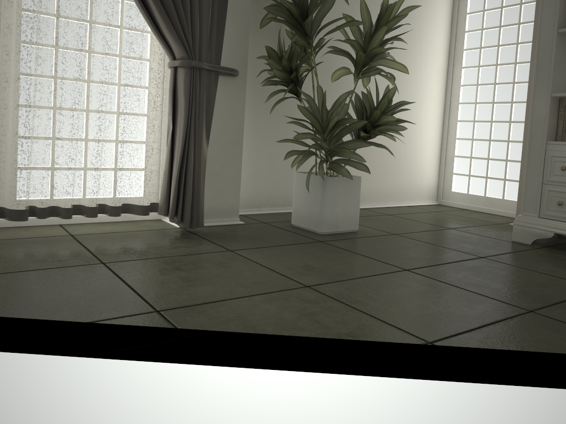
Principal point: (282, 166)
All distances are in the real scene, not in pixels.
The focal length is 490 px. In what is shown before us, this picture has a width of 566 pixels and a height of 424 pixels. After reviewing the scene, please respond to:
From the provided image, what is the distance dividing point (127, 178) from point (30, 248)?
646 millimetres

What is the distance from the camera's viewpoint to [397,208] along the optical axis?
4.35 m

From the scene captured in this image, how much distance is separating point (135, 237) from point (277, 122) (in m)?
1.48

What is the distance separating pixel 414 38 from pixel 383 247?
2.46m

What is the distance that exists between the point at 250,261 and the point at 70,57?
1.37 meters

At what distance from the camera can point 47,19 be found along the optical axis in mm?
2413

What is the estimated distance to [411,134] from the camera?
4536 millimetres

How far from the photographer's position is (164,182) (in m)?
2.61

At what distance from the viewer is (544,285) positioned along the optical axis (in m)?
2.16

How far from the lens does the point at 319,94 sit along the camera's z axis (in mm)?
2885

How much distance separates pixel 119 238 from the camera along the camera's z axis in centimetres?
254

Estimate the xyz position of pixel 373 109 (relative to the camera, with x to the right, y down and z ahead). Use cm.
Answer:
(58, -36, 309)

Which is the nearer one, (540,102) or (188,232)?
(188,232)

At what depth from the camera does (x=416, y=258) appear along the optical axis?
2.50 m

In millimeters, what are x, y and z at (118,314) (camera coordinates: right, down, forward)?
(-510, 463, 1514)

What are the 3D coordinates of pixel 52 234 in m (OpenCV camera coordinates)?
(-1.19, 0.36, 2.53)

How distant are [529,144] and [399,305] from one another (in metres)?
1.86

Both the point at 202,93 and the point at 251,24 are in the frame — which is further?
the point at 251,24

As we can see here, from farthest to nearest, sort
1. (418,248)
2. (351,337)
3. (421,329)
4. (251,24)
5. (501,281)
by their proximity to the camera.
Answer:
(251,24) → (418,248) → (501,281) → (421,329) → (351,337)

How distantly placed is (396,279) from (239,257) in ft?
2.37

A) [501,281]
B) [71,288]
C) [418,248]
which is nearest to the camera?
[71,288]

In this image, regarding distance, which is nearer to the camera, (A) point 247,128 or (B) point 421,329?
(B) point 421,329

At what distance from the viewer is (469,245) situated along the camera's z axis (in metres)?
2.90
